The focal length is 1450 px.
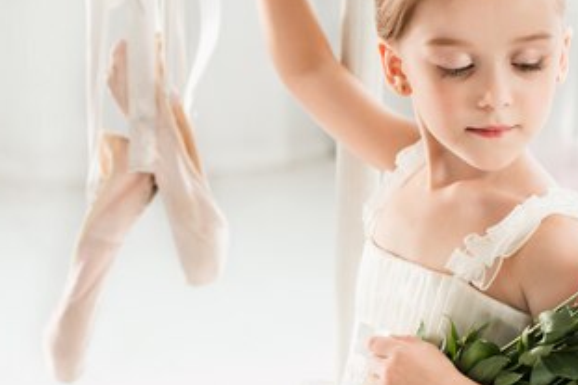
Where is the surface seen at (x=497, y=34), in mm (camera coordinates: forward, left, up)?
(995, -142, 108)

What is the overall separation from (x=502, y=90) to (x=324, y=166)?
3490 millimetres

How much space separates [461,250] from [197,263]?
260 millimetres

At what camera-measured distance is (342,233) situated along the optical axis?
1255 millimetres

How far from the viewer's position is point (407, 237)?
3.63ft

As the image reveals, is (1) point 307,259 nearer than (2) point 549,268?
No

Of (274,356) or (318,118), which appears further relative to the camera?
(274,356)

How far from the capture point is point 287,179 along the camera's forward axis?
431 centimetres

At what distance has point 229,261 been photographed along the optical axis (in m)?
3.46

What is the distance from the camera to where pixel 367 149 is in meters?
1.23

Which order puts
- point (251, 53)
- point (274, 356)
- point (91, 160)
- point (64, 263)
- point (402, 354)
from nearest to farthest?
point (402, 354)
point (91, 160)
point (274, 356)
point (64, 263)
point (251, 53)

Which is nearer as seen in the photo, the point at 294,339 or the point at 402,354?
the point at 402,354

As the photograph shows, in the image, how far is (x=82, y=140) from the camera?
13.5 ft

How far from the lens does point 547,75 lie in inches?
40.2

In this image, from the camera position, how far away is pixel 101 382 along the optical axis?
2575mm

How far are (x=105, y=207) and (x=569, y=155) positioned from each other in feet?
9.07

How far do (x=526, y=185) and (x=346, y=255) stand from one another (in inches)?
9.5

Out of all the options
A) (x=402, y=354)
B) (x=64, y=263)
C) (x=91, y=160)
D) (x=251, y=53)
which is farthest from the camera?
(x=251, y=53)

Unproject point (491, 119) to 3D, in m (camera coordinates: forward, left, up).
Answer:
(1.01, -0.14, 0.05)

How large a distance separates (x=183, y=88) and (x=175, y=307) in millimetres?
1907

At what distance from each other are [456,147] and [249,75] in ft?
10.9

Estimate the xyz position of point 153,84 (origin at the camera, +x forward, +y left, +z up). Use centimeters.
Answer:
(119, 11, 9)

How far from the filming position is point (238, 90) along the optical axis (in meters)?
4.33
